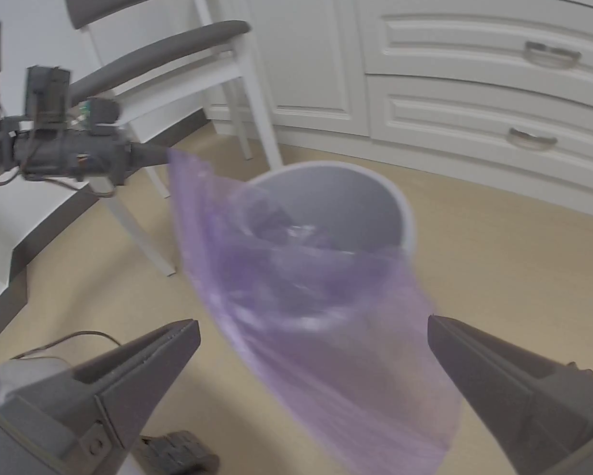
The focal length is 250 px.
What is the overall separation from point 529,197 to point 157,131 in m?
1.492

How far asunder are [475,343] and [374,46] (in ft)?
1.963

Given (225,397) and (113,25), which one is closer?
(225,397)

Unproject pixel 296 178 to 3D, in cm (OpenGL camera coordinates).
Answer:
(0.0, 8.2, -33.9)

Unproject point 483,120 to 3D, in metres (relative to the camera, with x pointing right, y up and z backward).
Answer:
(0.411, 0.241, -0.418)

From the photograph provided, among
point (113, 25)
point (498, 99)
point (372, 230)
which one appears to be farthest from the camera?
point (113, 25)

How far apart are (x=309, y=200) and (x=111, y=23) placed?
111.4 cm

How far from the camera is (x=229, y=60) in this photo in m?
0.351

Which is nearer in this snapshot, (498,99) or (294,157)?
(498,99)

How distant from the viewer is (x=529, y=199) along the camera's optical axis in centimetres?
46.6

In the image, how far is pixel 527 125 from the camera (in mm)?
358

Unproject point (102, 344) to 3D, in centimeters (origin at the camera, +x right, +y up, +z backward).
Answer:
(-44.6, -26.3, -48.0)

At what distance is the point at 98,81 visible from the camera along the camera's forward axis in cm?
26.3

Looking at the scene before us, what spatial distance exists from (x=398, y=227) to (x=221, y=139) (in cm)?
103.0

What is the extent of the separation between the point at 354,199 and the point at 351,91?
41.1 cm

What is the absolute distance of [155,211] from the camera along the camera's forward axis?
0.793 meters

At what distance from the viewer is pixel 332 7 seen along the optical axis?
0.415 meters

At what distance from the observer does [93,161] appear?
9.23 inches

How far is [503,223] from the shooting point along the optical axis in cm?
45.4

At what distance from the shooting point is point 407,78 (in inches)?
17.88

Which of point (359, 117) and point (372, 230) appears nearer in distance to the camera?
point (372, 230)

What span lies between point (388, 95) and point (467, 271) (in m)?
0.435

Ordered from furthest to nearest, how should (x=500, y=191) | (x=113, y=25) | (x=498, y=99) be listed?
1. (x=113, y=25)
2. (x=500, y=191)
3. (x=498, y=99)
